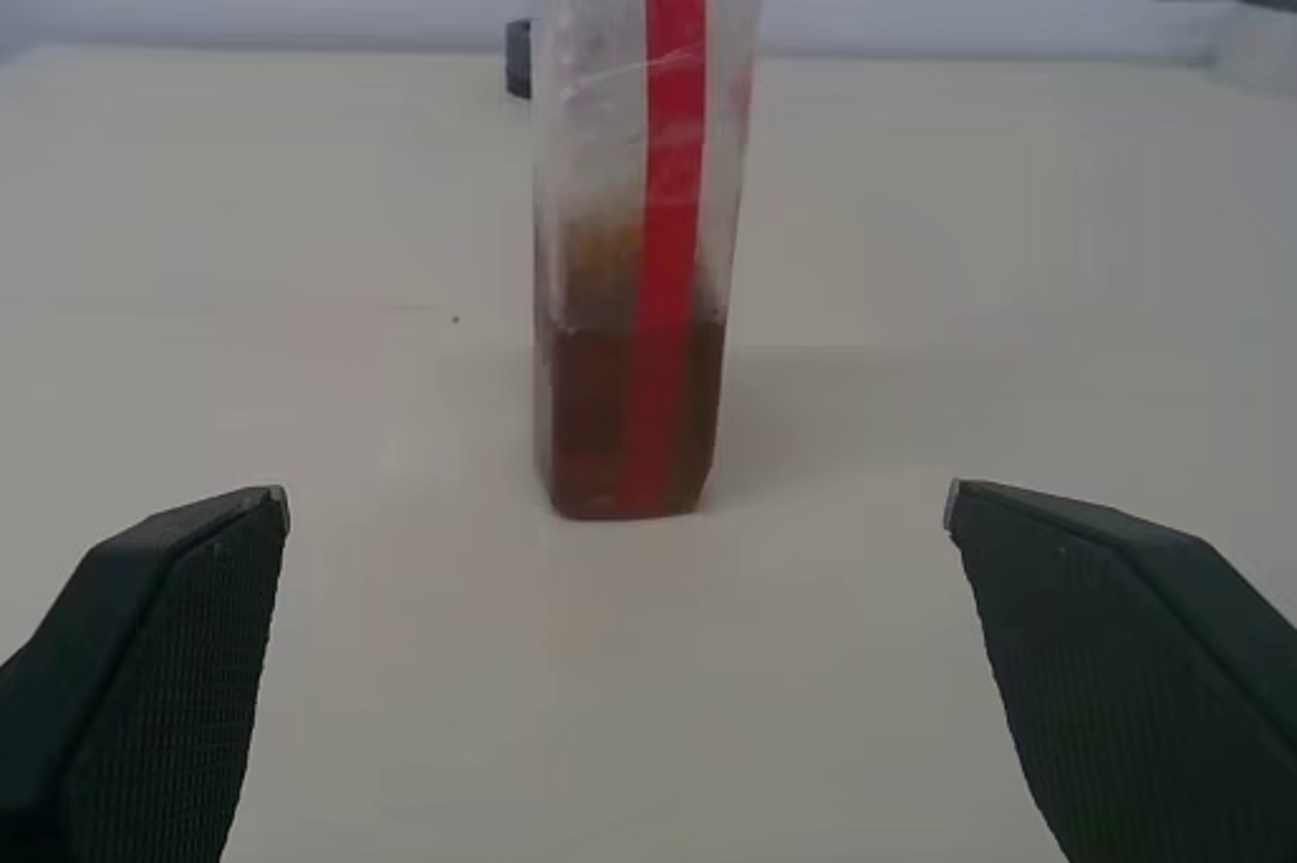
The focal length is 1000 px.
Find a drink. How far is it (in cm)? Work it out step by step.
Position in the image: (622, 407)
Edges: (533, 167), (742, 173)
Size in pixels = sqrt((742 - 533)**2 + (173 - 167)**2) = 209 px
Actual size ~ 4.3 cm
Distance = focal length * actual size / size in pixels = 1000 * 4.3 / 209 = 20.6 cm
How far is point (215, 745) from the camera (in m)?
0.08
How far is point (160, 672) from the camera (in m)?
0.07
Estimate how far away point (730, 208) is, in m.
0.21
